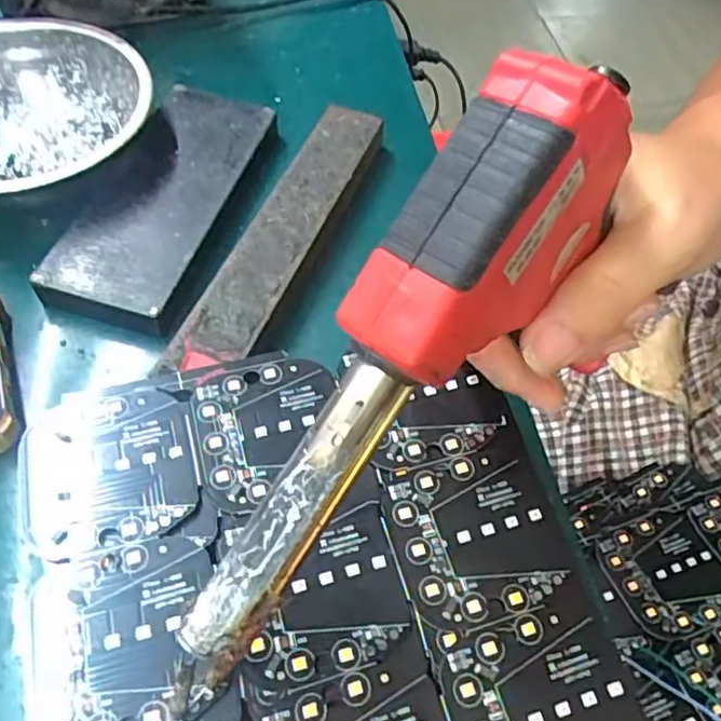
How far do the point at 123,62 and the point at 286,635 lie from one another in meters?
0.30

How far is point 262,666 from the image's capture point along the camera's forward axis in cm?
18.6

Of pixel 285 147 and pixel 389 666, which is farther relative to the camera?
pixel 285 147

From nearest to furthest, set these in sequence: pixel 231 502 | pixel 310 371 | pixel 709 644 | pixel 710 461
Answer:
pixel 231 502 < pixel 310 371 < pixel 709 644 < pixel 710 461

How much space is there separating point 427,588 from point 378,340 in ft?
0.30

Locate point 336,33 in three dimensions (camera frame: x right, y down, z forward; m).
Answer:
(-0.016, -0.218, 0.433)

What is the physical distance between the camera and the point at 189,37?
40.7 cm

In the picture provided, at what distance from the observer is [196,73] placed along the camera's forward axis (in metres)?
0.39

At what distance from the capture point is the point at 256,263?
0.29 meters

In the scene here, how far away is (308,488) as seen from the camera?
15.9 centimetres

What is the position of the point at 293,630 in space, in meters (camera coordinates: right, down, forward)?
(-0.020, 0.079, 0.191)

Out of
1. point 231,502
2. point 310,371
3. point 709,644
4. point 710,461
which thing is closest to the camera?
point 231,502

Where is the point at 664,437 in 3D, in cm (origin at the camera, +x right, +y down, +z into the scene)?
(17.1, 4.3, 36.3)

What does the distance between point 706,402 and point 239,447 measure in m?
0.27

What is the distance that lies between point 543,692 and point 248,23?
0.41m

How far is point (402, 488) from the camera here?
0.22m

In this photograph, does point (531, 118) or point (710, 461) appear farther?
point (710, 461)

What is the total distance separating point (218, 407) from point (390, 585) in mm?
84

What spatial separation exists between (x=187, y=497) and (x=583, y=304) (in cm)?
13.6

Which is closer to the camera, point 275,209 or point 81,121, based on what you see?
point 275,209

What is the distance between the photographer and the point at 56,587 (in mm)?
193

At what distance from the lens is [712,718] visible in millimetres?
252

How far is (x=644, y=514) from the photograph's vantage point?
1.036 feet
